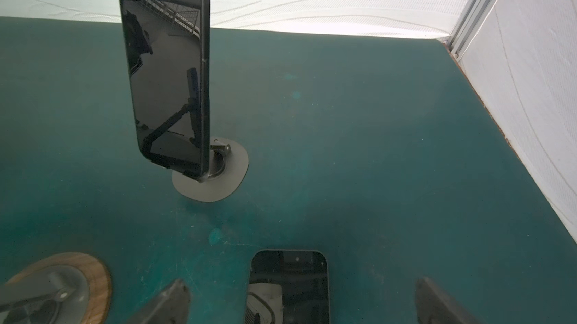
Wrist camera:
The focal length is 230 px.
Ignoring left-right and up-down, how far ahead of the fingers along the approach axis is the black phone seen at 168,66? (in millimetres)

128 millimetres

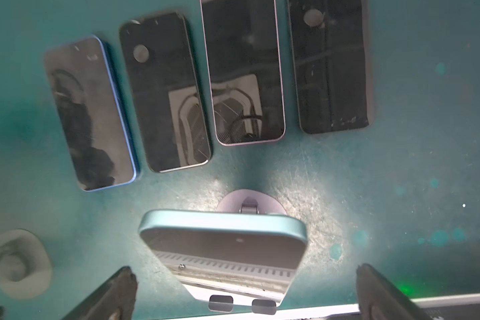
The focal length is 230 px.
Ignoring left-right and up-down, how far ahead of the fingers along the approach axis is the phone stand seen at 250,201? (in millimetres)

129 millimetres

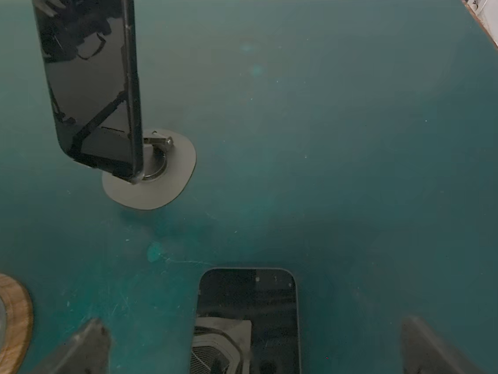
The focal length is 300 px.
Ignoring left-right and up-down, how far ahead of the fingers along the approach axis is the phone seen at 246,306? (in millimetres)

84 millimetres

